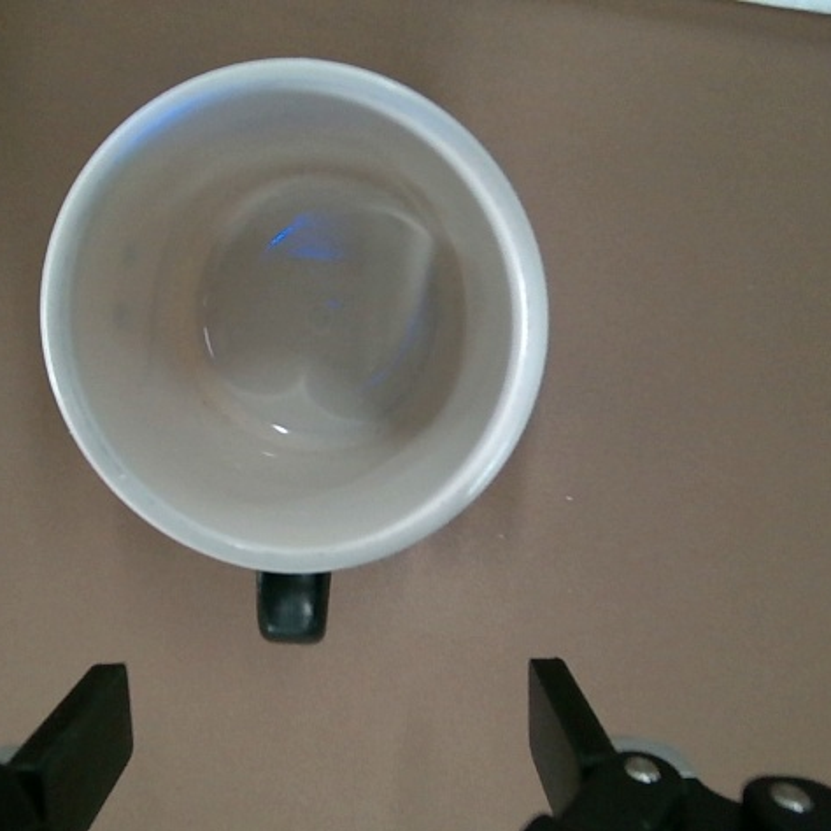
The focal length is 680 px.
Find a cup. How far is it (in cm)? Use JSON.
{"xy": [295, 290], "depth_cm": 21.0}
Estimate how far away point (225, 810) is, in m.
0.242
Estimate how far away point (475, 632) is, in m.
0.232
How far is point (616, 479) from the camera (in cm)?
22.4
